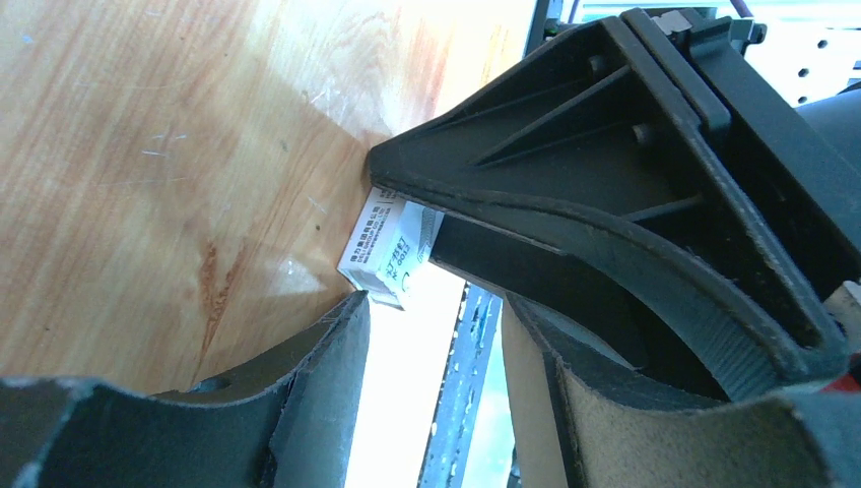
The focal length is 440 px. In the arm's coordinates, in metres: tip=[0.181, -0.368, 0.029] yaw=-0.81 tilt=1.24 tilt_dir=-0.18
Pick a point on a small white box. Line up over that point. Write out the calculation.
Small white box: pixel (387, 253)
Spot straight below the gripper: (434, 299)
Gap right in the picture ≈ -0.011 m
Gap up in the picture ≈ 0.019 m
Picture right, in the arm's axes = (cos(yaw), sin(yaw)) = (cos(-0.81), sin(-0.81)) = (0.689, -0.724)
Picture up, in the arm's axes = (-sin(yaw), cos(yaw)) = (0.724, 0.689)
Move = gap right * picture right + gap up * picture up = -0.011 * (0.689, -0.724) + 0.019 * (0.724, 0.689) = (0.006, 0.021) m
New position = tip + move = (0.181, -0.368) + (0.006, 0.021) = (0.187, -0.347) m
Length of the move = sqrt(0.006^2 + 0.021^2) = 0.022 m
Already lined up (within 0.02 m)? 0.022 >= 0.02, so no
